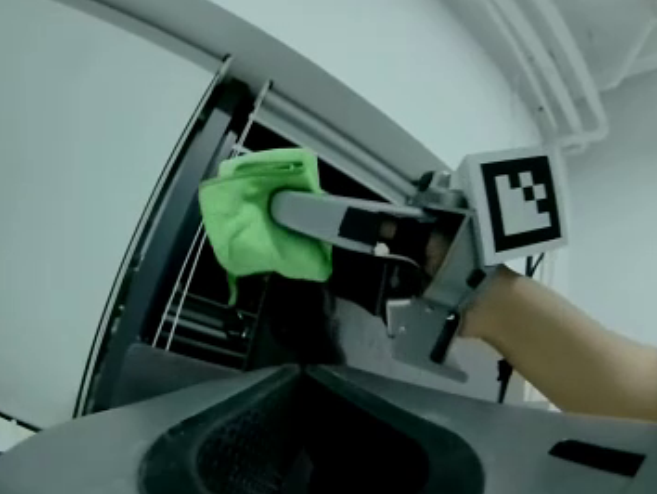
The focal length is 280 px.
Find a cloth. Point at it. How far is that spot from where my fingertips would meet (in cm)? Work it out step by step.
Where the fingertips would meet: at (312, 357), depth ≈ 11.0 cm
Cloth: at (249, 220), depth ≈ 19.0 cm
Forward = object depth − fingertip depth = 19.0 − 11.0 = 8.0 cm
Right of the fingertips ≈ -3.8 cm
Down from the fingertips ≈ -5.9 cm
Distance = √(forward² + right² + down²) = √(8.0² + (-3.8)² + (-5.9)²) = 10.6 cm
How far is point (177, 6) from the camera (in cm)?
61.2
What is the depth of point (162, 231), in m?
0.73
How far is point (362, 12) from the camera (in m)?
0.84
